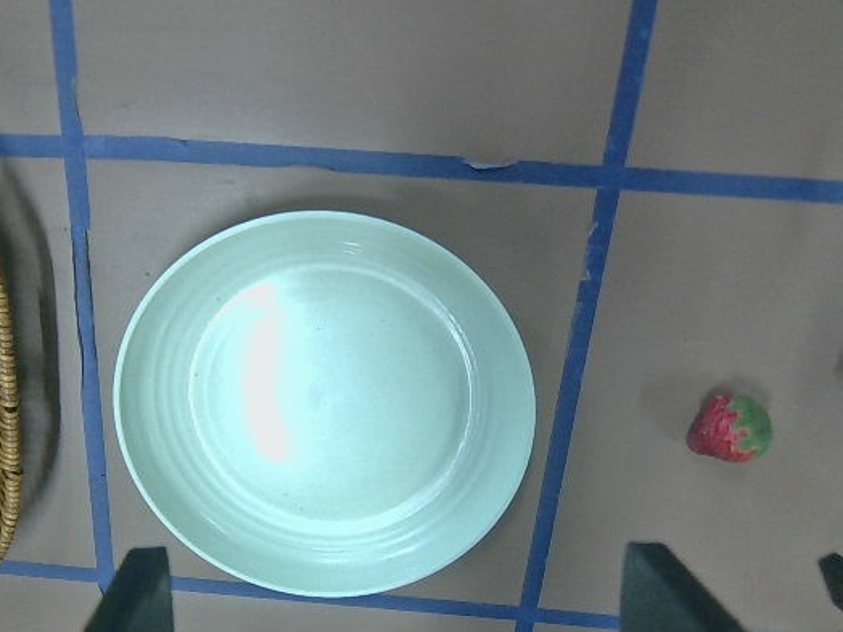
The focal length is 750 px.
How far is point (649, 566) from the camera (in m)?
0.131
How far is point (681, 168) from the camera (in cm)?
32.1
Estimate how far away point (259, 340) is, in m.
0.356
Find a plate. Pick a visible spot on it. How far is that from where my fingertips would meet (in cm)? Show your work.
Where the fingertips would meet: pixel (394, 563), depth ≈ 15.9 cm
Plate: pixel (325, 399), depth ≈ 36.6 cm
Forward = object depth - fingertip depth = 36.6 - 15.9 = 20.7 cm
Right of the fingertips ≈ -1.9 cm
Down from the fingertips ≈ -2.9 cm
Straight-line distance = √(forward² + right² + down²) = √(20.7² + (-1.9)² + (-2.9)²) = 21.0 cm
